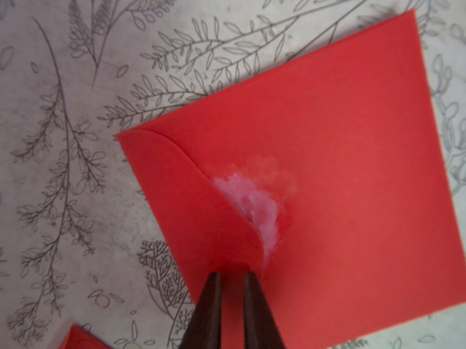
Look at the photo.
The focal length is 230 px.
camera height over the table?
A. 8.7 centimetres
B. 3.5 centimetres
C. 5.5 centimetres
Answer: A.
